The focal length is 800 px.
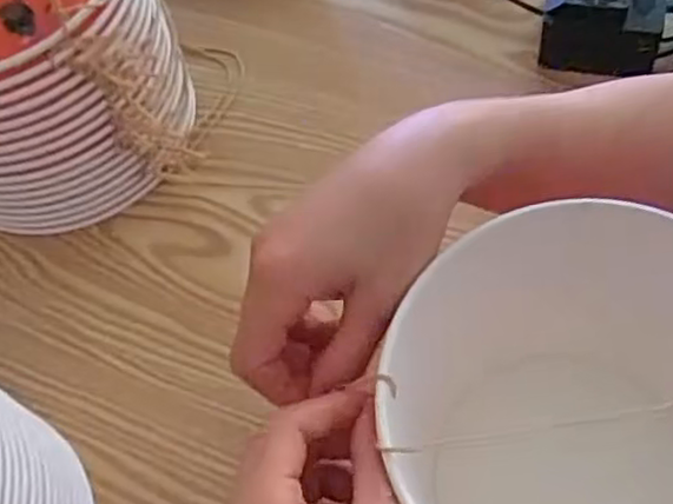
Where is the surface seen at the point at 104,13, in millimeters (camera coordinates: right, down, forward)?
(-114, -118, 404)

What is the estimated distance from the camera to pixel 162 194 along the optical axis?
51.7cm

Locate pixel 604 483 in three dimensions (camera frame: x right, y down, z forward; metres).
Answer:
(0.133, 0.115, 0.395)

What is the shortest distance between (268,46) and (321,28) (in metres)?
0.040

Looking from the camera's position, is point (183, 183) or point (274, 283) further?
point (183, 183)

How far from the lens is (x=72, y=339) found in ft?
1.566

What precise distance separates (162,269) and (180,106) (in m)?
0.104

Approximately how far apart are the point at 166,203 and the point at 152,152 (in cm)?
4.1

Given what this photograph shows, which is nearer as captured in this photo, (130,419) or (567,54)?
(130,419)

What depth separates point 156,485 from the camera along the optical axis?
1.410 ft

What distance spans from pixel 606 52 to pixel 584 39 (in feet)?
0.068

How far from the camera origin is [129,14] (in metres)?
0.431

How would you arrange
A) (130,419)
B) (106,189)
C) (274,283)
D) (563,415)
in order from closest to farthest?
(274,283), (563,415), (130,419), (106,189)

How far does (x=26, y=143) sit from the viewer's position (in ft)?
1.488

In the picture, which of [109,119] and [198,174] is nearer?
[109,119]

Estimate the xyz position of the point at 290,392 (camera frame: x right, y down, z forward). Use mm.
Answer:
(-18, 57, 333)

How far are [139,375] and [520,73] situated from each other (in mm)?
311

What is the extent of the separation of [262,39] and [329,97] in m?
0.072

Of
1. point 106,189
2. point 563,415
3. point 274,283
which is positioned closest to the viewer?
point 274,283

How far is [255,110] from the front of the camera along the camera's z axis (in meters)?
0.544

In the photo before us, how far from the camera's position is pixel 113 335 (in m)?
0.476

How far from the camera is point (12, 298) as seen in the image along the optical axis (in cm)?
49.6

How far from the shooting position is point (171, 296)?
0.483m
